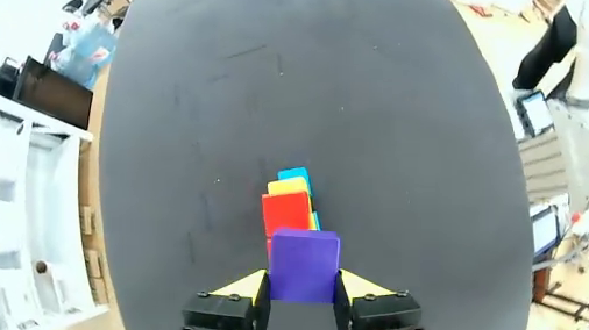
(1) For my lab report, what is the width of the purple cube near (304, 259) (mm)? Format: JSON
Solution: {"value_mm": 31}
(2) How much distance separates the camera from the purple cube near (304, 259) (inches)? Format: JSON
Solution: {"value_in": 4.2}
